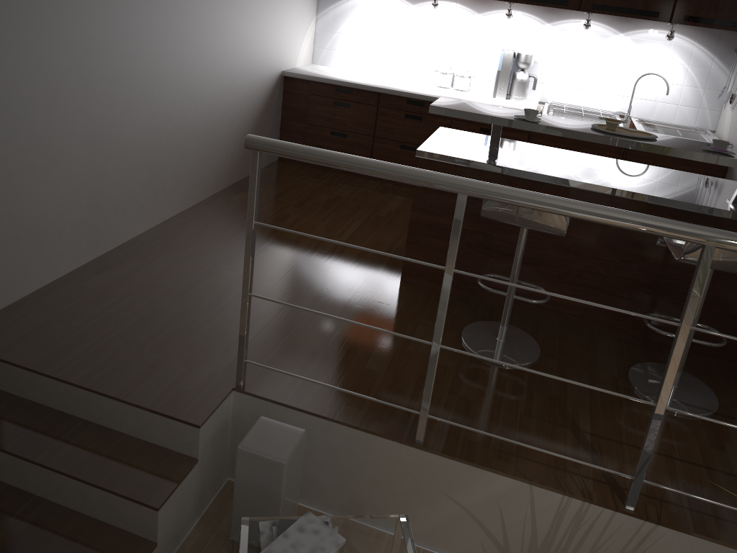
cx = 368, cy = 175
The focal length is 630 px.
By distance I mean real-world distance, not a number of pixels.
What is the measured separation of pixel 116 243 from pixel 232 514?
182 cm

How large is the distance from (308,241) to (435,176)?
2.06 m

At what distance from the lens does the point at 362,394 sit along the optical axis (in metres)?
2.61

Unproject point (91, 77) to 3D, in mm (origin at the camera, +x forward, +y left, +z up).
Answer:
(3134, 1380, 488)

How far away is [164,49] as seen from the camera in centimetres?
367

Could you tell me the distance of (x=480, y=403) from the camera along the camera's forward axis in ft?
8.67

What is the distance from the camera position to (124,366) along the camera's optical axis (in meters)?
2.59

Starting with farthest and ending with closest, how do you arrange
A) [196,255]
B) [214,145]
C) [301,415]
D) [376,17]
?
[376,17] > [214,145] > [196,255] > [301,415]

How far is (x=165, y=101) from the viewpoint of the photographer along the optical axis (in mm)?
3788

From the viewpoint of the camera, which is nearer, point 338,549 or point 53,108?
point 338,549

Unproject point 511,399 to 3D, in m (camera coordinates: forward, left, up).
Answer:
(2.69, -0.61, -0.96)

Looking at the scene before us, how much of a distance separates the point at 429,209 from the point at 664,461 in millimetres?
1600

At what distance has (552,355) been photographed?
307 cm

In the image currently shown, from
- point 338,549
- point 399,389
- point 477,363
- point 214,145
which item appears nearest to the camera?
point 338,549

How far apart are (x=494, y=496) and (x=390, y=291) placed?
53.0 inches

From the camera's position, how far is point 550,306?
341 centimetres

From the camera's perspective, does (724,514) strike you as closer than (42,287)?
Yes

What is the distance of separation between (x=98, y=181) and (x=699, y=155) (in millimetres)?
2969

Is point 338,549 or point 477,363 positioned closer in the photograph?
point 338,549

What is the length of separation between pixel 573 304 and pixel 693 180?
0.97 m

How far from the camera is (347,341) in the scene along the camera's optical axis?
2967 mm

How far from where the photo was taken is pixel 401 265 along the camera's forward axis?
384 centimetres

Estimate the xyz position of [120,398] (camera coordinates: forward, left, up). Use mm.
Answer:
(2405, 946, -850)
